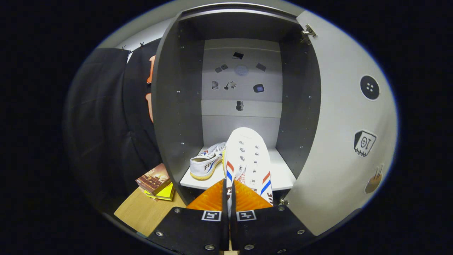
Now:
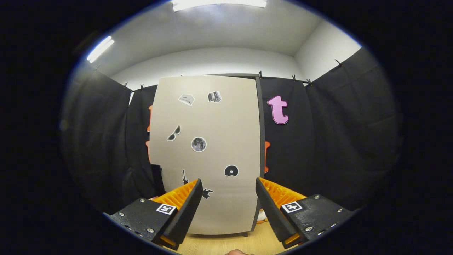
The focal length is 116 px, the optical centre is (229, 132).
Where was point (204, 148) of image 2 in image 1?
moved
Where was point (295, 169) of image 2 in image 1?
hidden
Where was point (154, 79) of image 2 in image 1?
[158, 35]
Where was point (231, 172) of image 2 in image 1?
moved
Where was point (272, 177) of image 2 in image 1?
hidden
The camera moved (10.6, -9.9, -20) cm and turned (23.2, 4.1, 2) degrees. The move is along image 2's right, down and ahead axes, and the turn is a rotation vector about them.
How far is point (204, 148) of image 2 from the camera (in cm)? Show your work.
Match in image 1: it moved, so can't triangulate
Estimated depth ≈ 31.8 cm
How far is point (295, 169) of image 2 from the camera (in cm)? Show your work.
Match in image 1: hidden, so can't triangulate
Estimated depth ≈ 78.1 cm
